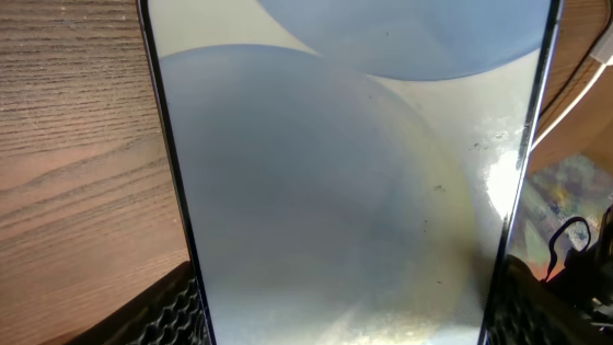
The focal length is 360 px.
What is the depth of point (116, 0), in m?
0.14
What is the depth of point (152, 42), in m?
0.07
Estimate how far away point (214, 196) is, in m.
0.08
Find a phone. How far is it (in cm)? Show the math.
Pixel: (344, 177)
Edges: (169, 155), (527, 155)
Size in pixels = 527 - 169 = 358 px
Real size ≈ 7.7 cm
Distance = focal length · real size / size in pixels = 360 · 7.7 / 358 = 7.7 cm
